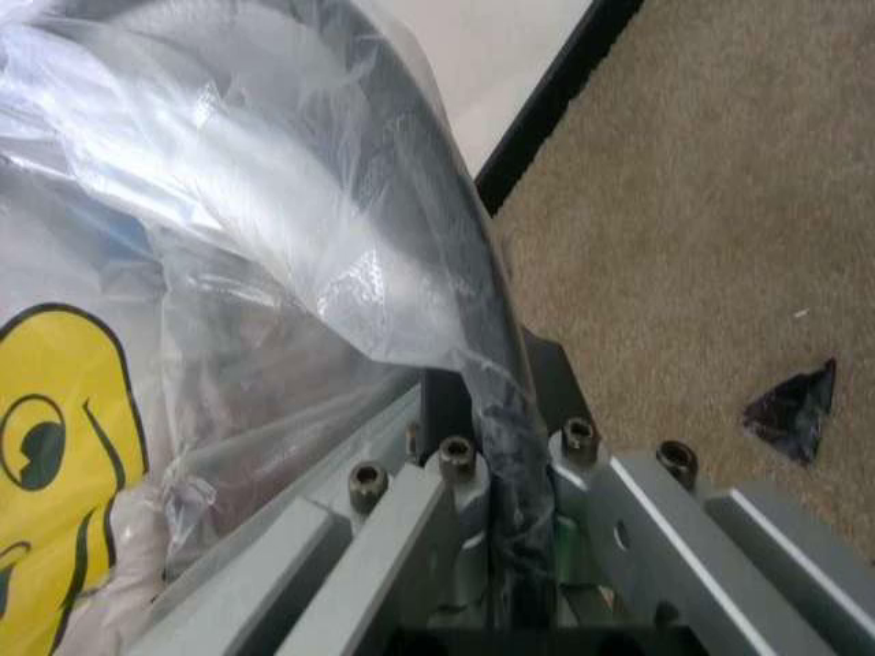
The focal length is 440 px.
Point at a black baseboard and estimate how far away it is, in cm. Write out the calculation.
Location: (569, 75)
Opposite edges: (537, 86), (566, 107)
Apparent size = sqrt((566 - 537)^2 + (107 - 86)^2) = 36 px
Physical size ≈ 4.2 cm
Depth = focal length * physical size / apparent size = 440 * 4.2 / 36 = 51.3 cm
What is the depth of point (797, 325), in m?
0.329
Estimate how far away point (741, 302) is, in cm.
35.8
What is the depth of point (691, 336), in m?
0.378
